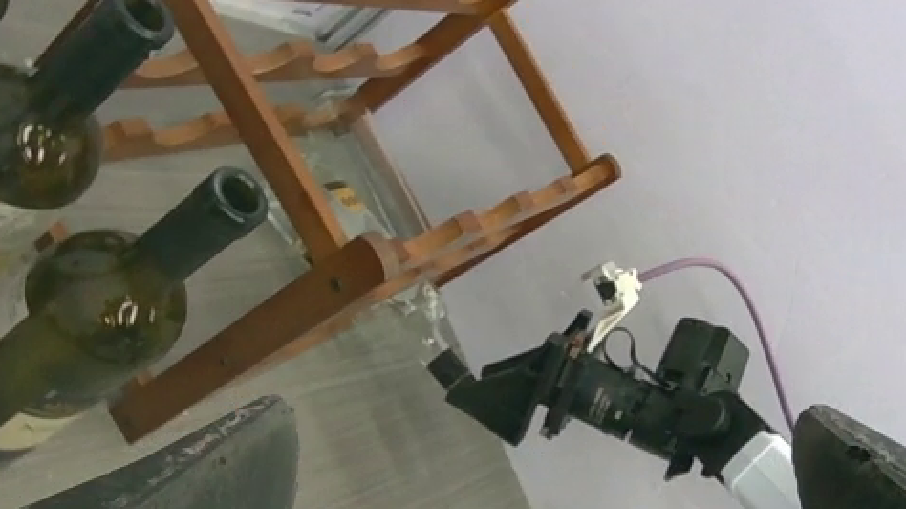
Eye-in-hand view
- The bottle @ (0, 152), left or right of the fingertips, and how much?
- left: 25.4 centimeters
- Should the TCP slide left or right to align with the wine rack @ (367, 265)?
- left
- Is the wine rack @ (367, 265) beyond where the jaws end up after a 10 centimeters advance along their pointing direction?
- yes
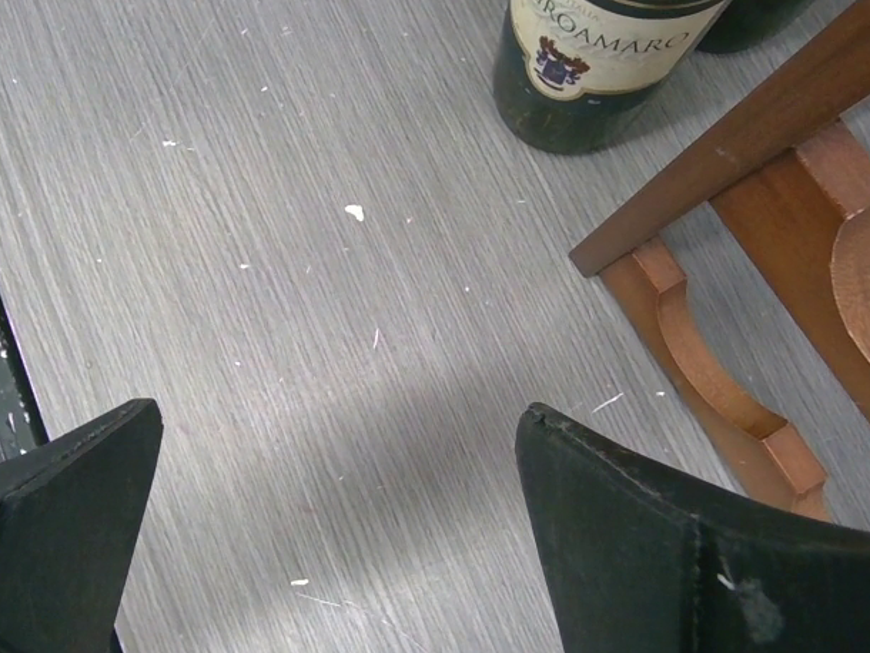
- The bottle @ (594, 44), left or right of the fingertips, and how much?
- right: 8.9 centimeters
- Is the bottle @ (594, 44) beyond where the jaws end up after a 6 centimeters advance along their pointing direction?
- yes
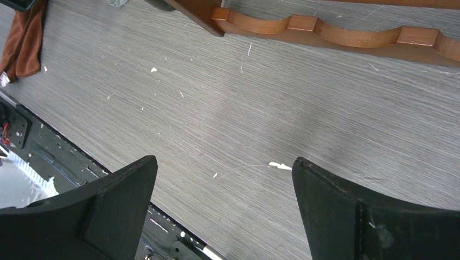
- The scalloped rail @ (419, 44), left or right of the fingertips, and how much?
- right: 16.2 centimeters
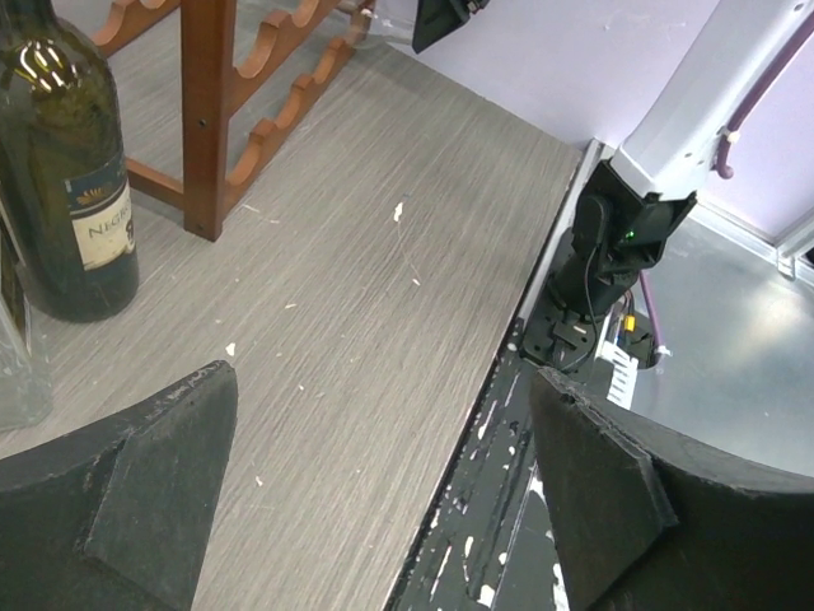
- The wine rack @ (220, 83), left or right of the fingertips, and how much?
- left: 10.9 centimeters
